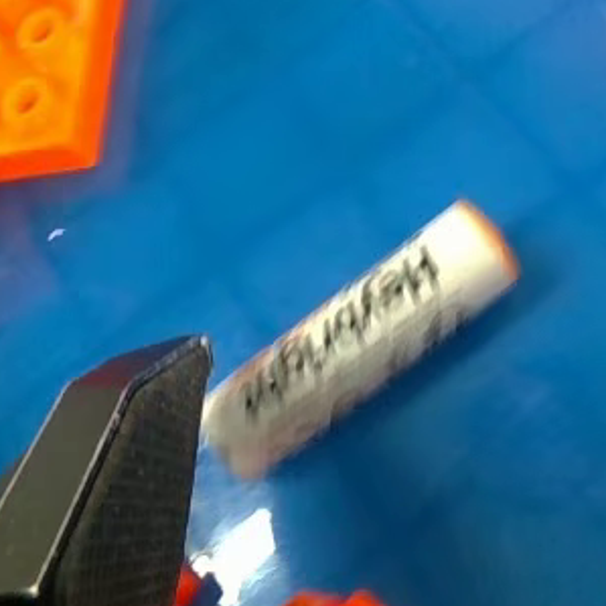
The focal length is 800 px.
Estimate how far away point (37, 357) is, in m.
0.142
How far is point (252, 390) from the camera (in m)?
0.115
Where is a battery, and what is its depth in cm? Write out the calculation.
Location: (452, 270)
Edges: (216, 450), (499, 233)
Span in pixels = √((499 - 216)² + (450 - 233)²) = 357 px
Real span ≈ 5.0 cm
Depth = focal length × real span / span in pixels = 800 × 5.0 / 357 = 11.2 cm
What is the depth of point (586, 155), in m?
0.125
